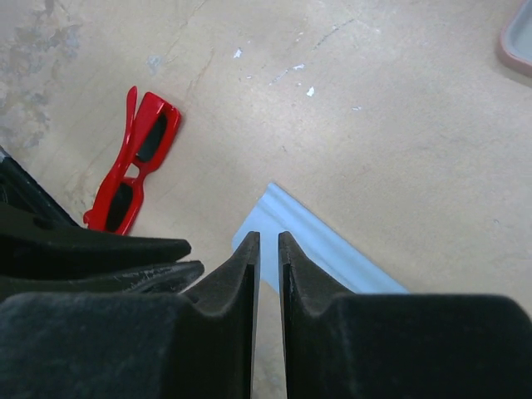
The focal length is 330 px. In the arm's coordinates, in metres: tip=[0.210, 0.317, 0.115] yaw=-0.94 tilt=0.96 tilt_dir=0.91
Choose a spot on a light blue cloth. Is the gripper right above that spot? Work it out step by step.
Light blue cloth: pixel (316, 250)
Going straight down, the gripper lands at: (319, 227)
Offset right in the image ≈ -0.003 m
Offset up in the image ≈ -0.018 m
Image right, in the arm's axes = (cos(yaw), sin(yaw)) = (cos(-0.94), sin(-0.94)) = (0.590, -0.808)
Image up, in the arm's axes = (-sin(yaw), cos(yaw)) = (0.808, 0.590)
Move = offset right * image right + offset up * image up = -0.003 * (0.590, -0.808) + (-0.018) * (0.808, 0.590) = (-0.016, -0.008) m
Target = tip + move = (0.210, 0.317) + (-0.016, -0.008) = (0.194, 0.309) m
Length of the move = sqrt((-0.016)^2 + (-0.008)^2) = 0.018 m
Lined up (within 0.02 m)? 0.018 < 0.02, so yes
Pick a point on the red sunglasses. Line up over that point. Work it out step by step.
Red sunglasses: pixel (134, 162)
Going straight down, the gripper lands at: (319, 227)
Offset right in the image ≈ -0.169 m
Offset up in the image ≈ 0.057 m
Image right, in the arm's axes = (cos(yaw), sin(yaw)) = (cos(-0.94), sin(-0.94)) = (0.590, -0.808)
Image up, in the arm's axes = (-sin(yaw), cos(yaw)) = (0.808, 0.590)
Move = offset right * image right + offset up * image up = -0.169 * (0.590, -0.808) + 0.057 * (0.808, 0.590) = (-0.054, 0.170) m
Target = tip + move = (0.210, 0.317) + (-0.054, 0.170) = (0.156, 0.487) m
Length of the move = sqrt((-0.054)^2 + 0.170^2) = 0.178 m
Lined up before moving (within 0.02 m)? 0.178 >= 0.02, so no
